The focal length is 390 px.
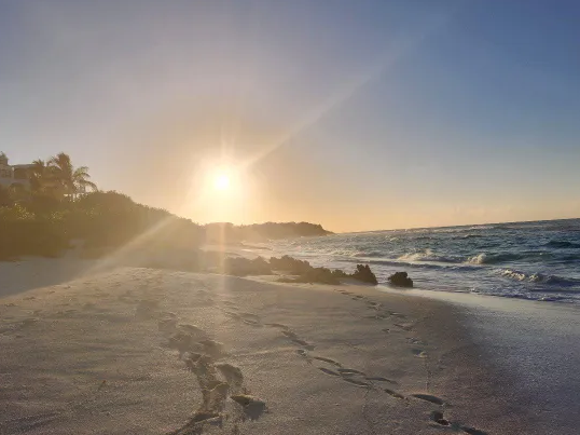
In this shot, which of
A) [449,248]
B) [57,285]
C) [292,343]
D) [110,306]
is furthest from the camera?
[449,248]

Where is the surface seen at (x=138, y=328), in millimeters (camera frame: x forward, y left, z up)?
(5015, 1999, -1469)

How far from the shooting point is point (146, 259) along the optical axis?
13650 mm

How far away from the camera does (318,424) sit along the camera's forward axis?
299 centimetres

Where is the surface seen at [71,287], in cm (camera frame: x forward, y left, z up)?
(735, 424, -137)

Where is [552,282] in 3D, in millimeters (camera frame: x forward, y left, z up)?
(12927, -8325, -2089)

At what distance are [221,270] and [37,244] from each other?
5.85 meters

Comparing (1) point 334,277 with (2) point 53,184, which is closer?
(1) point 334,277

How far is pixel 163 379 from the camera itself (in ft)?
11.6

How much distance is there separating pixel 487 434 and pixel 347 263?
19.3 meters

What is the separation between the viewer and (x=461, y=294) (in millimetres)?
11232

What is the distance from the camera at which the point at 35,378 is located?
3295 millimetres

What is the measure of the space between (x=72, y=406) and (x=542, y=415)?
3914 mm

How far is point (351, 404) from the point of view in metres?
3.40

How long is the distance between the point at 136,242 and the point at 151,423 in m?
15.9

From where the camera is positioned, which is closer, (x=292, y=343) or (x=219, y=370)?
(x=219, y=370)

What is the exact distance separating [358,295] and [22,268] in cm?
824

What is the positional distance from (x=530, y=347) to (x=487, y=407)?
245 centimetres

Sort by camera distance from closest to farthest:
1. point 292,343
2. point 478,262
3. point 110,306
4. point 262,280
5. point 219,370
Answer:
point 219,370 < point 292,343 < point 110,306 < point 262,280 < point 478,262

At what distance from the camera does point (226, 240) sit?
45.8 meters

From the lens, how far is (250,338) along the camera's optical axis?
506 centimetres

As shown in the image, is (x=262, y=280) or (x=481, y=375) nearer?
(x=481, y=375)

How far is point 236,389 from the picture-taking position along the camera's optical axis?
3511 millimetres
